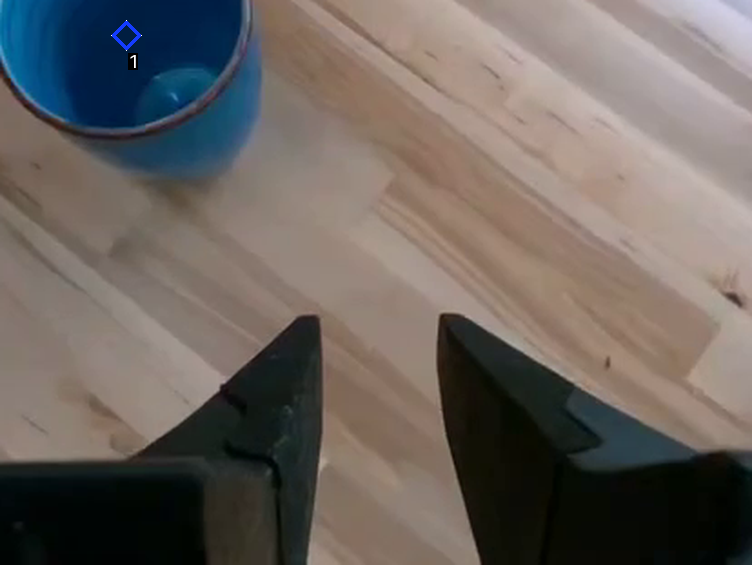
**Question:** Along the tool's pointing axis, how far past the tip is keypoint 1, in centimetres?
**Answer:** 17.4

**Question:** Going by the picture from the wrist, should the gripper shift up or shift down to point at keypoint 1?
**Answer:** up

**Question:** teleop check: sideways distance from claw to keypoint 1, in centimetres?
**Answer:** 9.9 left

